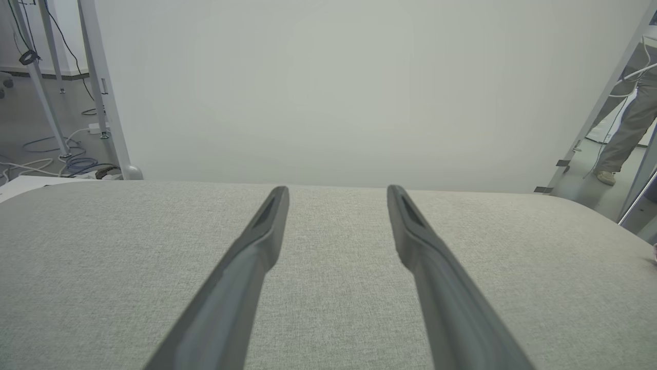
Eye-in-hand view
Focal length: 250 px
Q: Can you tell if the surface at (503, 246) is more than 20 cm away from the camera?
A: yes
Q: Tell which is farther away: the surface at (193, 331) or the surface at (133, 20).
A: surface at (133, 20)
Q: Tell me how far it is between the surface at (503, 246) and the surface at (536, 239). (Unit: centimetres) Digits only.
A: 7.7
Q: Looking at this photo, what's the depth of the surface at (188, 156)? (Unit: centimetres) Digits only.
A: 63.0
Q: Depth estimate for the surface at (127, 230), please. (Unit: centimetres) Digits only.
A: 28.1
